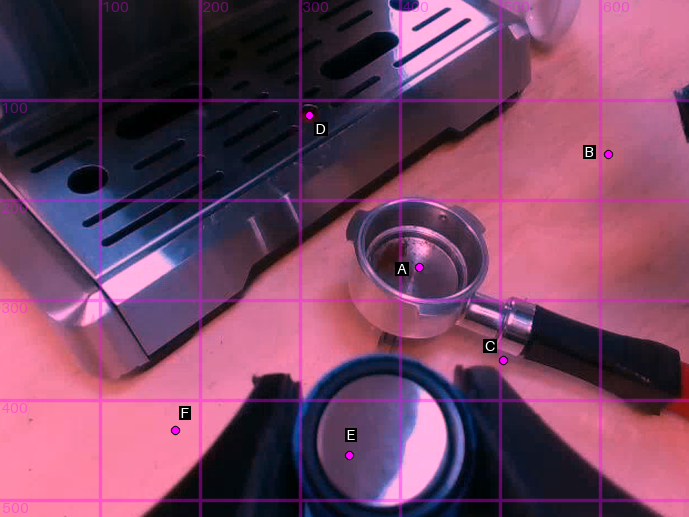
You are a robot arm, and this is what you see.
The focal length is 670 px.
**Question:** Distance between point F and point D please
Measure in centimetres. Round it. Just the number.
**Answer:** 18

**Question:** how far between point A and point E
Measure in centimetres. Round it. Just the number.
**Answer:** 23

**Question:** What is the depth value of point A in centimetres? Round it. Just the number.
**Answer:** 31

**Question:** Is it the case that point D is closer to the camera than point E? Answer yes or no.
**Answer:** No

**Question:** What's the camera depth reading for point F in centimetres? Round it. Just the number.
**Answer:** 31

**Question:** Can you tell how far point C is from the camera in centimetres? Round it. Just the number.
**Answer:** 33

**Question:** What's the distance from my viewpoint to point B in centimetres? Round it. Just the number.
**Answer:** 42

